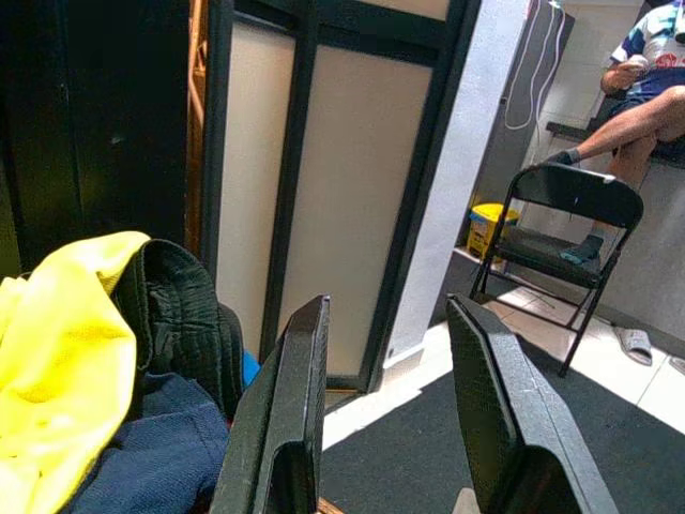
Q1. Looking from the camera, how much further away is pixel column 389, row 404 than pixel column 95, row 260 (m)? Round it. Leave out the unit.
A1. 0.95

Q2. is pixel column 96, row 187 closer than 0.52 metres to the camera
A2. yes

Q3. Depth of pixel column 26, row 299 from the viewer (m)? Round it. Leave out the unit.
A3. 0.22

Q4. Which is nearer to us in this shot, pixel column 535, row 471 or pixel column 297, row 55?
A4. pixel column 535, row 471

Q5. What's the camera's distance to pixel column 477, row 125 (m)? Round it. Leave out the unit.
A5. 1.05

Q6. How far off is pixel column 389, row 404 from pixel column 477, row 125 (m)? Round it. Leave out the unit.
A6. 0.77

